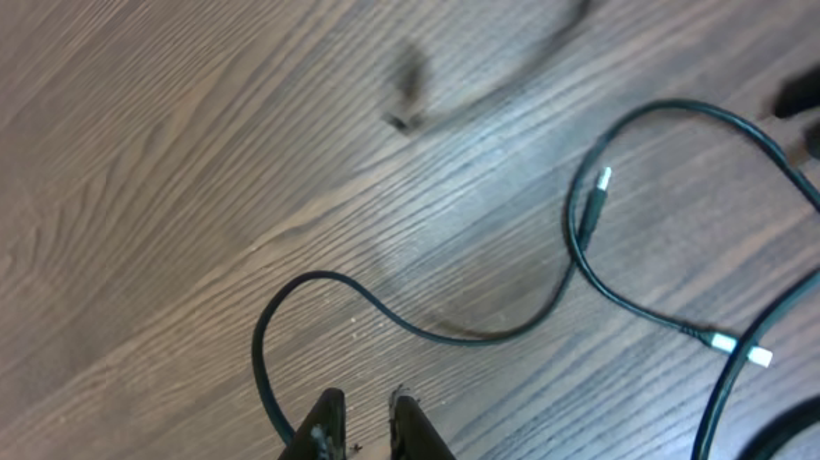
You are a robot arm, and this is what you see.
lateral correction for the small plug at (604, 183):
right
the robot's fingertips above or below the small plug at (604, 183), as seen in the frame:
below
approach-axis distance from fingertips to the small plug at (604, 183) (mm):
187
